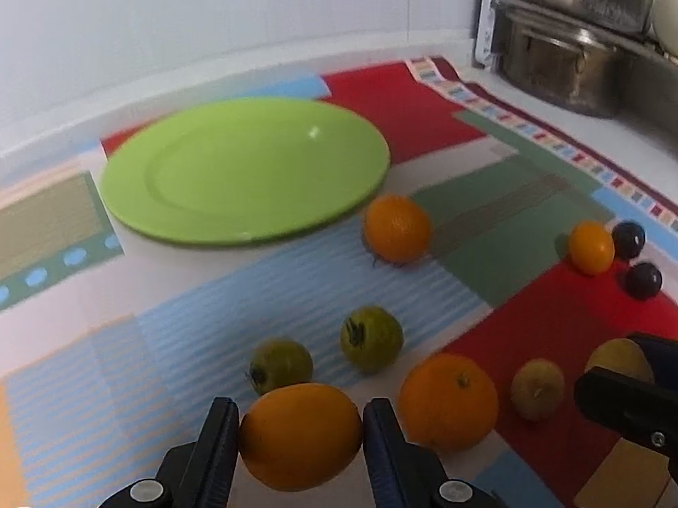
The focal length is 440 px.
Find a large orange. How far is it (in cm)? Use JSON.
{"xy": [299, 433], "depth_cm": 10.8}
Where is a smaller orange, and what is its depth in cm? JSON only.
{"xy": [591, 245], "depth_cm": 22.6}
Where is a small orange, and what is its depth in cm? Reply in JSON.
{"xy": [449, 401], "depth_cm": 15.3}
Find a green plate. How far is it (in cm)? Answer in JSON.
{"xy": [232, 171], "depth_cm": 31.6}
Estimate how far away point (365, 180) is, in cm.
28.1
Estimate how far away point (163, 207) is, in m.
0.277
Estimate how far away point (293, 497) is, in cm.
15.9
